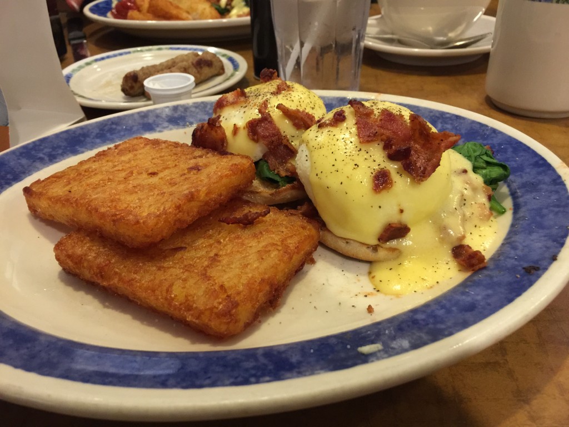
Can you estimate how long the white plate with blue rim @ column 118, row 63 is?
6.5 inches
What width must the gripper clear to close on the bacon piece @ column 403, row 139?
1.0 inches
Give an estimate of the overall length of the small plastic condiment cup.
1.6 inches
